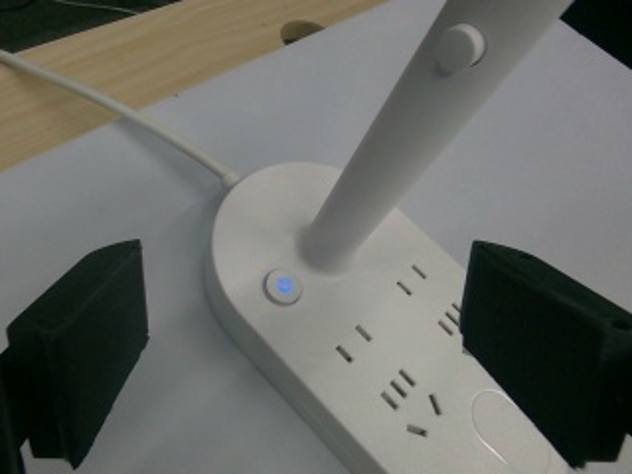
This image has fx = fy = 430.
The range from the camera to the slim white cylindrical lamp stem is 89 mm.
From the image, the width of the small round button seen at (283, 285) is estimated at 15 mm.
